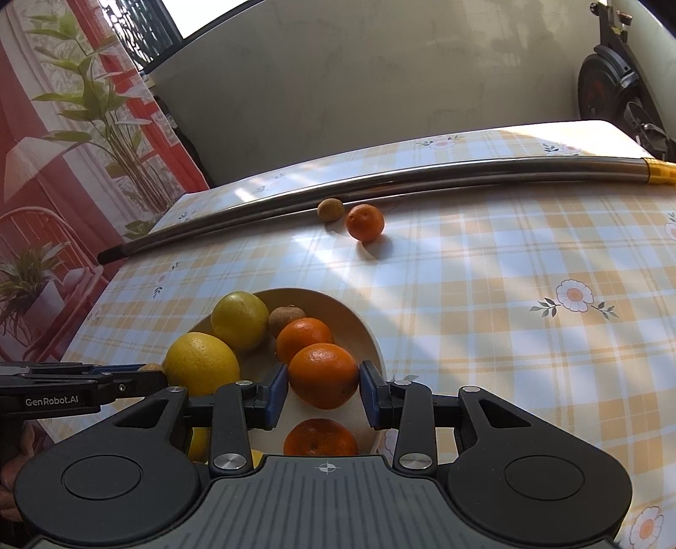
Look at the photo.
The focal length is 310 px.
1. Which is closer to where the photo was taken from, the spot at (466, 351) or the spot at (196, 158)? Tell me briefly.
Looks like the spot at (466, 351).
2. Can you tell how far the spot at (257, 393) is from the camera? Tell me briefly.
Around 4.0 inches.
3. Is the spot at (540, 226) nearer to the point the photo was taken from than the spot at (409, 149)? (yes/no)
Yes
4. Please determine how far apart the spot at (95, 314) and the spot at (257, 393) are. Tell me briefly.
22.0 inches
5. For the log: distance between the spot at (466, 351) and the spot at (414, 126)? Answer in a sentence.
I get 57.5 inches.
